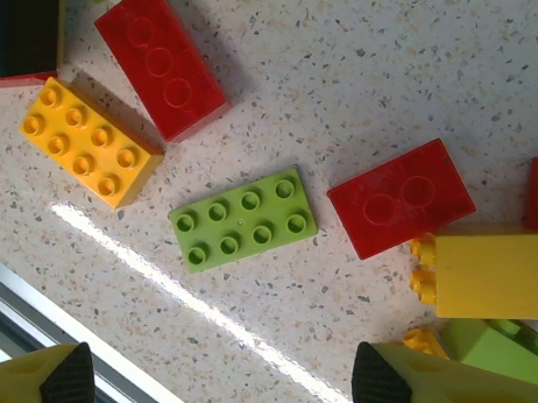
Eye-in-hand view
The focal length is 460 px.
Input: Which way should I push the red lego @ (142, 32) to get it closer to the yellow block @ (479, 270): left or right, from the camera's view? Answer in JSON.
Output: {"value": "right"}
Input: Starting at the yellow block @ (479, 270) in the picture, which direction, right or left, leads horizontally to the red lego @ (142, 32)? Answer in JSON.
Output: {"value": "left"}
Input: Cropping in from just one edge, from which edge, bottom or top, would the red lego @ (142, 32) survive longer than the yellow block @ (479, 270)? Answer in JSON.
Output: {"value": "bottom"}
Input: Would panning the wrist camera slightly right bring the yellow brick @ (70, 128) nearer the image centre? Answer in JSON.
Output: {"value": "no"}
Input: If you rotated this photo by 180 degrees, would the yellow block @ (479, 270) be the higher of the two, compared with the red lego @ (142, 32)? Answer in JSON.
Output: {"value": "yes"}
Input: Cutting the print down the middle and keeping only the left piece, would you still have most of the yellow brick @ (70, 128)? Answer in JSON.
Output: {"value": "yes"}
